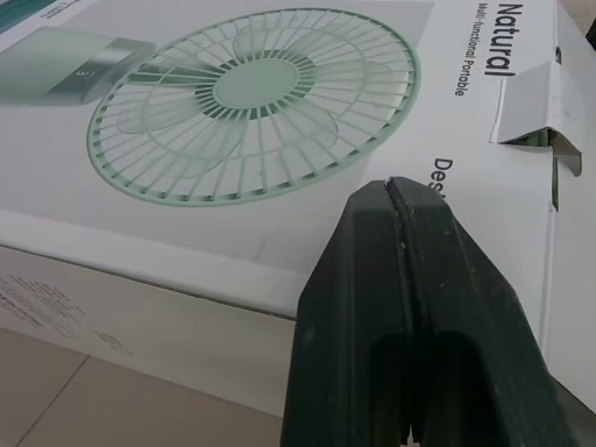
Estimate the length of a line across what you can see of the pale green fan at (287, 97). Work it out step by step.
Physical size ≈ 11.3 cm
Edges: (90, 152), (417, 61)
Size in pixels = √((417 - 90)² + (152 - 61)²) = 339 px
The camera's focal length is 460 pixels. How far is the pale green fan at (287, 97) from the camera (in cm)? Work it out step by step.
Distance from the camera = focal length × physical size / size in pixels = 460 × 11.3 / 339 = 15.3 cm
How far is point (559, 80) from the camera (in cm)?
13.8
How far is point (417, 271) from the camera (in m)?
0.07
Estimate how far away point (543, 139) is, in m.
0.13
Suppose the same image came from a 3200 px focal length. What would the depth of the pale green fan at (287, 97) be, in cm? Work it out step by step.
Distance from the camera = focal length × physical size / size in pixels = 3200 × 11.3 / 339 = 106.7 cm
